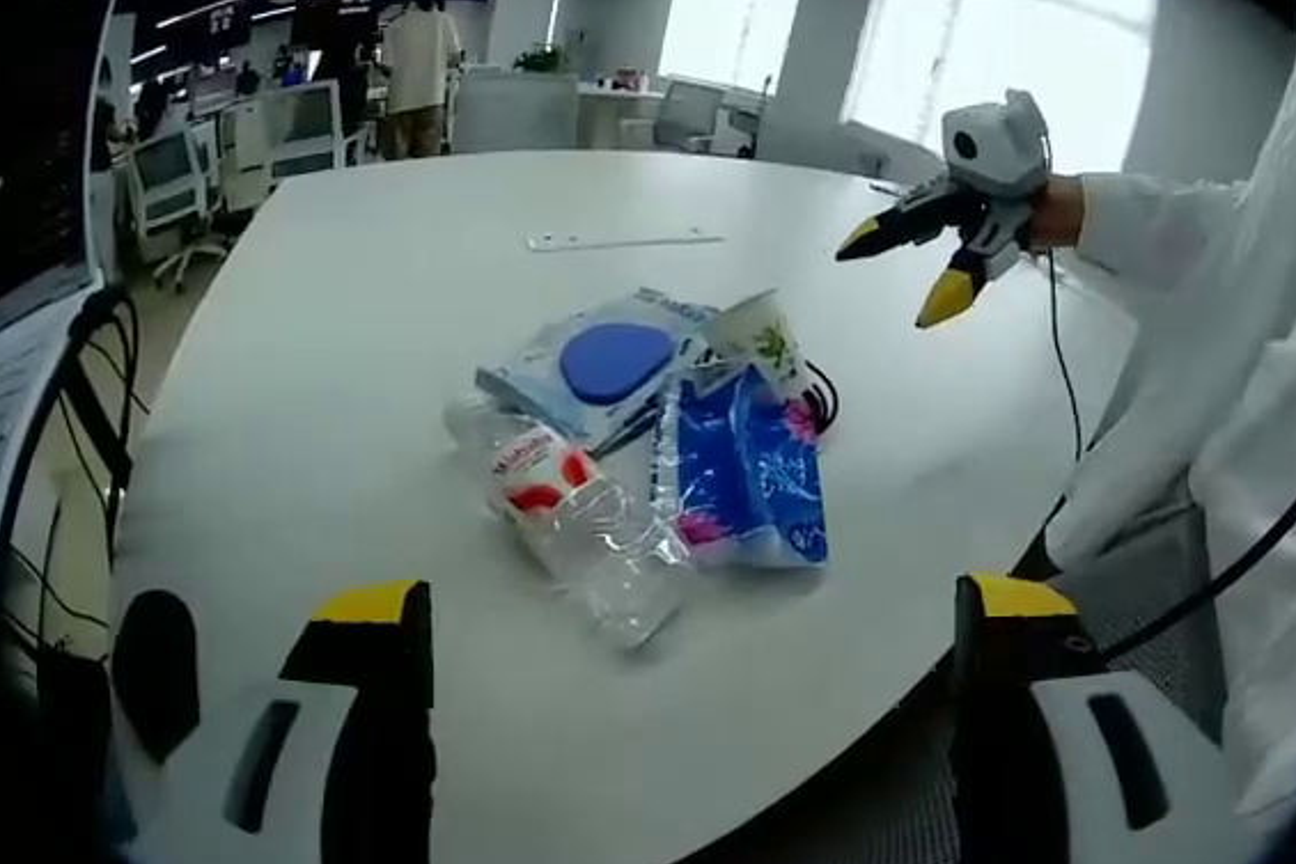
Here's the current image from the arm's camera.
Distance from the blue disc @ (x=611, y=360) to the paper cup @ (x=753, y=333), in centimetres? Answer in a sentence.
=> The distance separating the paper cup @ (x=753, y=333) and the blue disc @ (x=611, y=360) is roughly 11.5 cm.
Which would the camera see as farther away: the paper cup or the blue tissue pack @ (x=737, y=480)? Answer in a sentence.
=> Of the paper cup and the blue tissue pack @ (x=737, y=480), the one farther from the camera is the paper cup.
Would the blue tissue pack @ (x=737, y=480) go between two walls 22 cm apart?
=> yes
